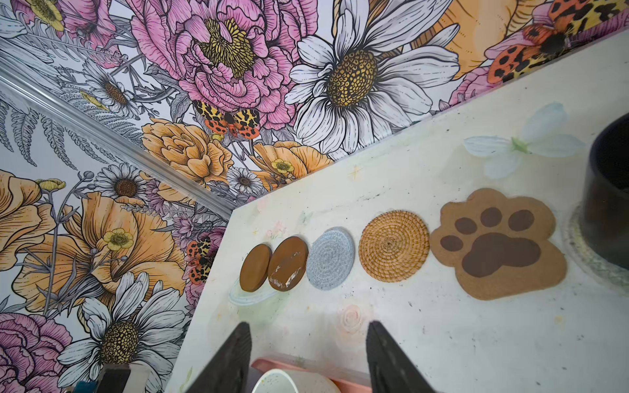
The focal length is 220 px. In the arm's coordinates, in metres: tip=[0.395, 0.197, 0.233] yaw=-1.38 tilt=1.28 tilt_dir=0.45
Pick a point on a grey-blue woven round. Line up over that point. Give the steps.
Grey-blue woven round: pixel (330, 258)
Where the gripper would land: (449, 376)
Offset right in the image: about -0.129 m
Offset up in the image: about 0.170 m
Image right, in the arm's axes = (cos(yaw), sin(yaw)) = (cos(-1.38), sin(-1.38)) = (0.190, -0.982)
Image up, in the arm's axes = (-sin(yaw), cos(yaw)) = (0.982, 0.190)
Move = offset right * image right + offset up * image up = -0.129 * (0.190, -0.982) + 0.170 * (0.982, 0.190) = (0.142, 0.159) m
New position = tip + move = (0.395, 0.197) + (0.142, 0.159) = (0.537, 0.356) m
Distance to move = sqrt(0.142^2 + 0.159^2) = 0.213 m
Lined up before the move (within 0.02 m)? 0.213 >= 0.02, so no
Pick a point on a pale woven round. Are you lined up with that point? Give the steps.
Pale woven round: pixel (394, 247)
Where the gripper would land: (449, 376)
Offset right in the image: about -0.017 m
Offset up in the image: about 0.147 m
Image right, in the arm's axes = (cos(yaw), sin(yaw)) = (cos(-1.38), sin(-1.38)) = (0.190, -0.982)
Image up, in the arm's axes = (-sin(yaw), cos(yaw)) = (0.982, 0.190)
Move = offset right * image right + offset up * image up = -0.017 * (0.190, -0.982) + 0.147 * (0.982, 0.190) = (0.141, 0.045) m
New position = tip + move = (0.395, 0.197) + (0.141, 0.045) = (0.536, 0.242) m
Distance to move = sqrt(0.141^2 + 0.045^2) = 0.148 m
Lined up (within 0.02 m)? 0.148 >= 0.02, so no
